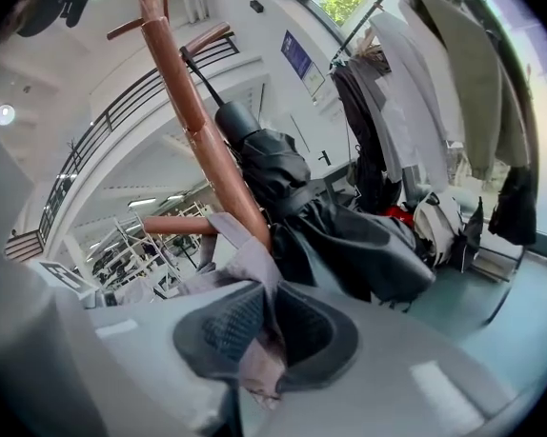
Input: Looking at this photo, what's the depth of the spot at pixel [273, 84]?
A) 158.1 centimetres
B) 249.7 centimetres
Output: A) 158.1 centimetres
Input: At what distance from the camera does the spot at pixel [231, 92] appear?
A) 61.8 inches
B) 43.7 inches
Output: A) 61.8 inches
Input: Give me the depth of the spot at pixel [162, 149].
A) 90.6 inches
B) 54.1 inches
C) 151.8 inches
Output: A) 90.6 inches
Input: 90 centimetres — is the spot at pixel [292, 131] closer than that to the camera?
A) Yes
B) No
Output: B) No
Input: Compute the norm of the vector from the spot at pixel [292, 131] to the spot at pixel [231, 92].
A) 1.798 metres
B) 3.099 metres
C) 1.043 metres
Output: C) 1.043 metres
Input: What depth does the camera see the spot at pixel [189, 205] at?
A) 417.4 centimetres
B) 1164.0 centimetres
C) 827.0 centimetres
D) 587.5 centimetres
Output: A) 417.4 centimetres
